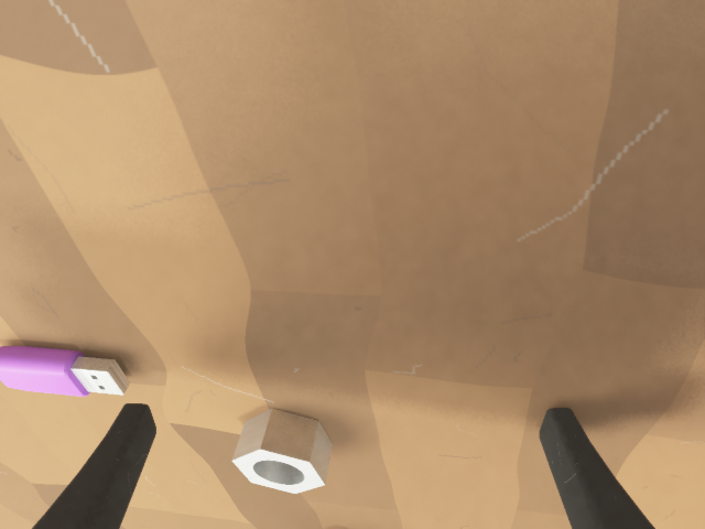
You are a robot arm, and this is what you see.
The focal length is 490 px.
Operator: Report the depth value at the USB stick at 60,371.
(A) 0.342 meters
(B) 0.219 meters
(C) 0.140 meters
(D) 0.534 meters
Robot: C
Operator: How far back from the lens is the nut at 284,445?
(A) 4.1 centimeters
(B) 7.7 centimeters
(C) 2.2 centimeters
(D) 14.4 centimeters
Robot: D
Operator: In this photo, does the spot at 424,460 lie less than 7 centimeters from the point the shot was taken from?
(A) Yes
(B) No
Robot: B
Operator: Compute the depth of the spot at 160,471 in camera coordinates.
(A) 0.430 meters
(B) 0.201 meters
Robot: B
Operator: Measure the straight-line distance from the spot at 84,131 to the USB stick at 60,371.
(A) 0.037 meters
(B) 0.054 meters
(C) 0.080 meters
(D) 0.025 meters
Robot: C
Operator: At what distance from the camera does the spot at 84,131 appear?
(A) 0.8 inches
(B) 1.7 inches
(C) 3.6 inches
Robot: C
